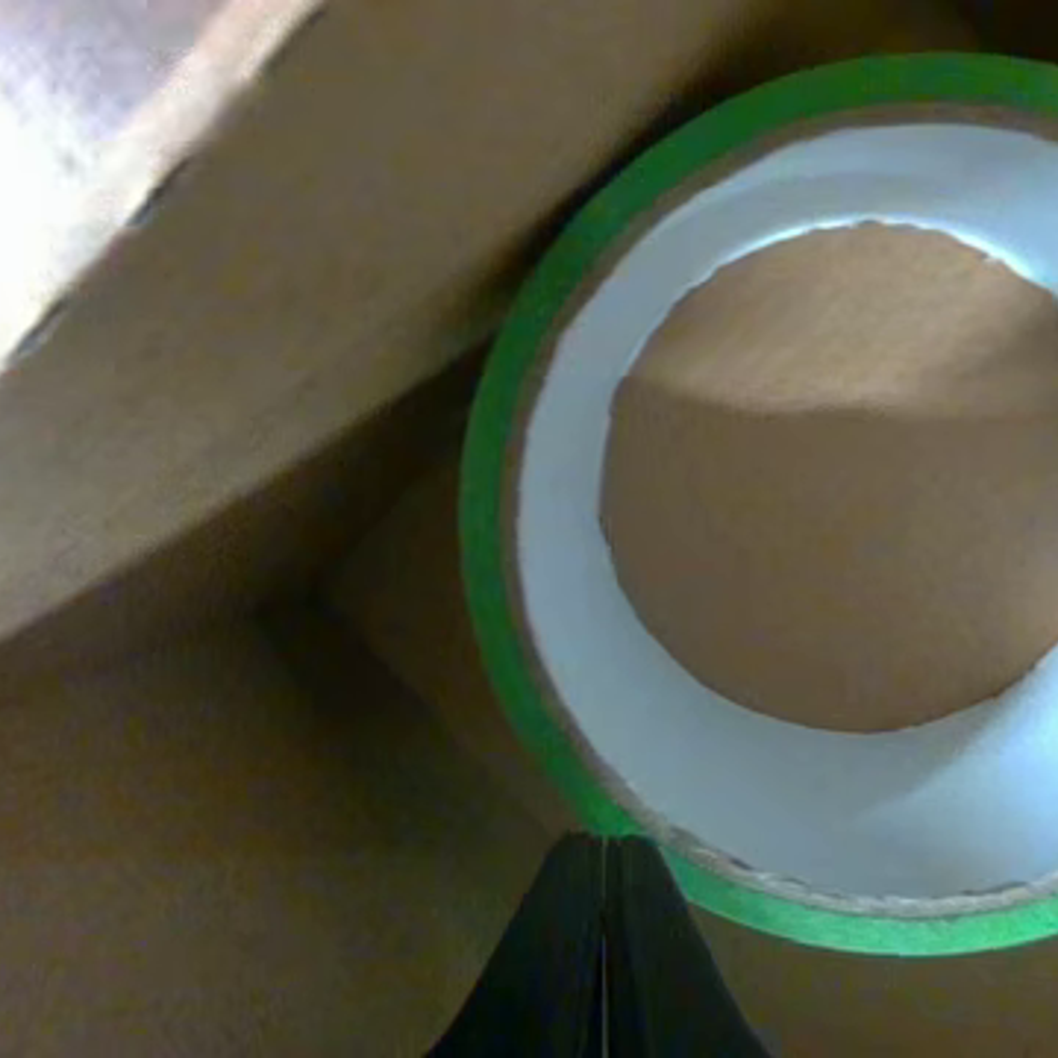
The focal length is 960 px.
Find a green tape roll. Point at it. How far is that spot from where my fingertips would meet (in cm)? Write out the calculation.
Where the fingertips would meet: at (606, 876), depth ≈ 9.5 cm
Green tape roll: at (1000, 92), depth ≈ 9.4 cm
Ahead = object depth − fingertip depth = 9.4 − 9.5 = -0.1 cm
Right of the fingertips ≈ 3.9 cm
Down from the fingertips ≈ -7.8 cm
Straight-line distance = √(ahead² + right² + down²) = √((-0.1)² + 3.9² + (-7.8)²) = 8.7 cm
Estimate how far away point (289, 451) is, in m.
0.097
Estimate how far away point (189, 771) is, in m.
0.115
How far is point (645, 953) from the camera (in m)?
0.068
